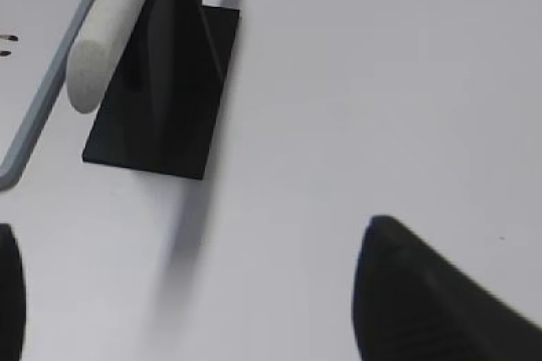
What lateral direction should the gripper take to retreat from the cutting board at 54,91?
Right
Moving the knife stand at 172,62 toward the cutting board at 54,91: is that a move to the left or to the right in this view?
Left
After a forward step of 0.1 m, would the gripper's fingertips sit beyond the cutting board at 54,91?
No
